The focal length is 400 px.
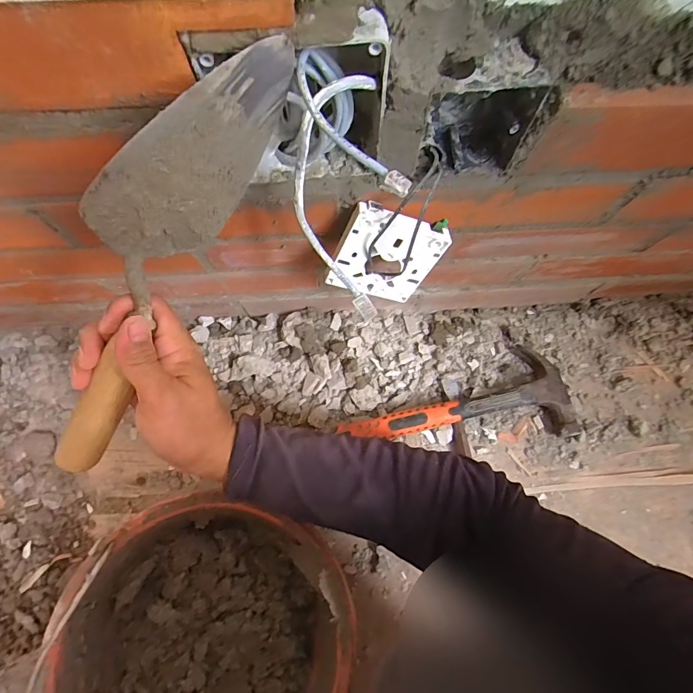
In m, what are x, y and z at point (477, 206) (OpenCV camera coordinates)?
(0.112, -0.119, 0.339)

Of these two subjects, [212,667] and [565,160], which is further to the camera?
[212,667]

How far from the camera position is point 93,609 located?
344mm

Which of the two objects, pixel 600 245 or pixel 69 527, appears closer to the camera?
pixel 600 245

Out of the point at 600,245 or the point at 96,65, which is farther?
the point at 600,245

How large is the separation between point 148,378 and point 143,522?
17.3cm

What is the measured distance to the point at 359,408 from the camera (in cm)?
52.0

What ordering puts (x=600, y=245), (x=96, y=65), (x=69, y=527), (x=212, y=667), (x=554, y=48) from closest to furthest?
(x=96, y=65)
(x=554, y=48)
(x=212, y=667)
(x=600, y=245)
(x=69, y=527)

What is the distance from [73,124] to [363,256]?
21.8cm

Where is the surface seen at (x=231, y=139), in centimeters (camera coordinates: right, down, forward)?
(-6.6, -11.9, 22.9)

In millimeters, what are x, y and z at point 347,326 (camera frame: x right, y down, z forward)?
(1, -27, 547)

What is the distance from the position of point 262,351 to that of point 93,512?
0.946ft

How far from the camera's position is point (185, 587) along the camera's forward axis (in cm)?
37.5

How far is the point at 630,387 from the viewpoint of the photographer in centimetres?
53.4

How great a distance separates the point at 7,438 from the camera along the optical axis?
1.689 ft

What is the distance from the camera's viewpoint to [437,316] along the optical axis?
1.859 feet

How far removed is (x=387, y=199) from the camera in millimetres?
324

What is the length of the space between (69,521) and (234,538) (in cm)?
25.2

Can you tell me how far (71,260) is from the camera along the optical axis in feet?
1.284

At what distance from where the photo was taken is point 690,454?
519mm

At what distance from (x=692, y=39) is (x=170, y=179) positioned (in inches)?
12.71

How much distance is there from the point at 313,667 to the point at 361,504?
0.662 feet

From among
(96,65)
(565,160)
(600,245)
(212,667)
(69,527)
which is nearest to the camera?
(96,65)
